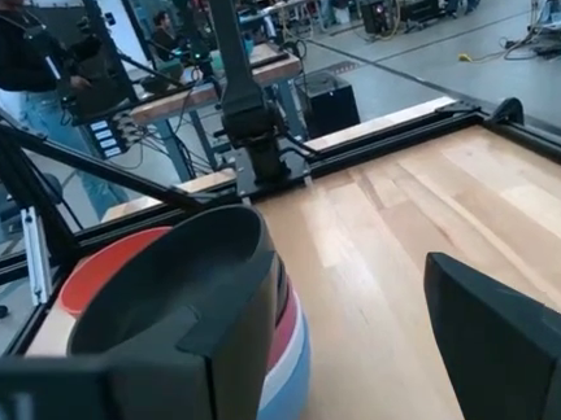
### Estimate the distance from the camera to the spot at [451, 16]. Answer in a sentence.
The distance between the lens and the spot at [451, 16] is 556 cm.

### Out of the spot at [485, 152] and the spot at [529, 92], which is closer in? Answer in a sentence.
Weighing the spot at [485, 152] against the spot at [529, 92] for camera distance, the nearer is the spot at [485, 152].

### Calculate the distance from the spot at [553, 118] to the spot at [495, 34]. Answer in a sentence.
The distance of the spot at [553, 118] from the spot at [495, 34] is about 243 cm.

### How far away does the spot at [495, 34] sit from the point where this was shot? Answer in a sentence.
Relative to the camera, the spot at [495, 34] sits at a depth of 449 cm.

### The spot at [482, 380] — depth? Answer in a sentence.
The distance between the lens and the spot at [482, 380] is 8 cm.

